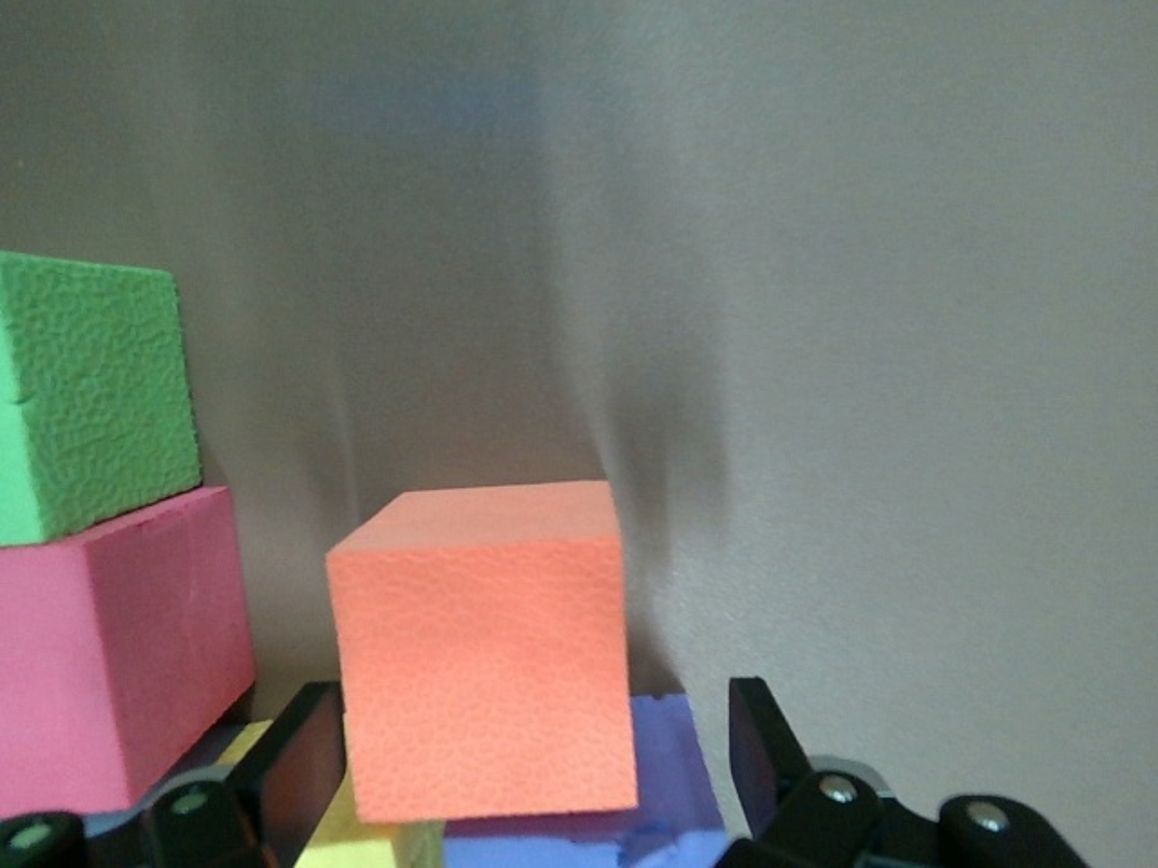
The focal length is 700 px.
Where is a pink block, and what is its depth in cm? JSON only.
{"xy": [127, 646], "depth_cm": 15.3}
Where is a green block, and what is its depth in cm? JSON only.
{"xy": [98, 434], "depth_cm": 15.9}
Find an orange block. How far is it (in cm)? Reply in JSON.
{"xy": [476, 597], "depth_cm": 13.3}
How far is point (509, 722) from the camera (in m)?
0.136
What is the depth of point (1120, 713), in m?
0.212
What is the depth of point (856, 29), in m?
0.187
